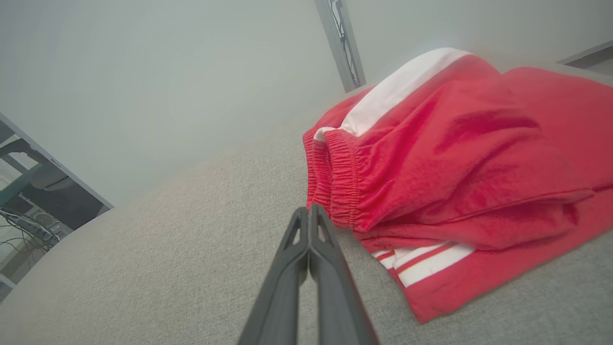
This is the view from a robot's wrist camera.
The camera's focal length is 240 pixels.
> Is the spot at pixel x=360, y=250 further back in the scene than the spot at pixel x=72, y=288?
no
> Tell me the distance from the viewpoint to the garment located at x=454, y=163. [cm]
14.1 cm
> What's the depth to the spot at pixel x=385, y=195, in cm?
15.7 cm
